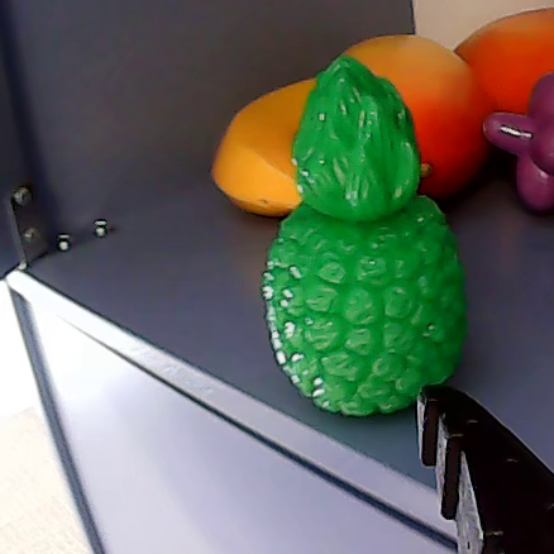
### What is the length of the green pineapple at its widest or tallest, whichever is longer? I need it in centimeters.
6.7 cm

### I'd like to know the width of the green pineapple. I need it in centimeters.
3.6 cm

